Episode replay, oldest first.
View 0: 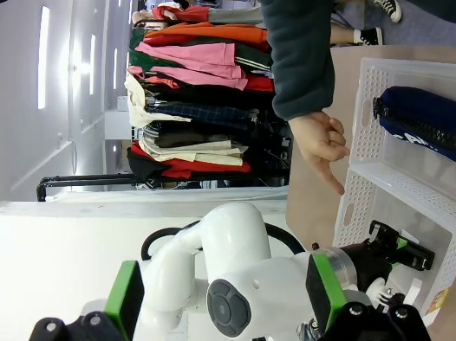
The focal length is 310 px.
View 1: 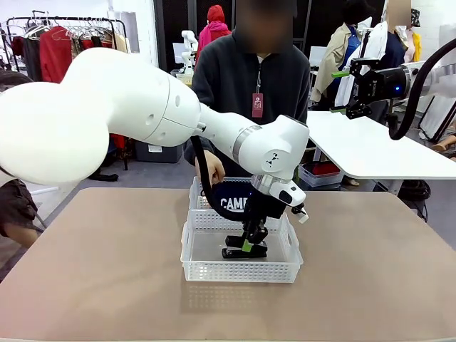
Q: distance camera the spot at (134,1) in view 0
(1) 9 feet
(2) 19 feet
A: (2)
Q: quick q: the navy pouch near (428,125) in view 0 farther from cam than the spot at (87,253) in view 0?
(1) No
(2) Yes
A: (1)
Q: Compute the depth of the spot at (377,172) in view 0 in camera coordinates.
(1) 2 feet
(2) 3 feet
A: (1)
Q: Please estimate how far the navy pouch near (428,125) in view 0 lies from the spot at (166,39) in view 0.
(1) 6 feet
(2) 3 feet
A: (1)
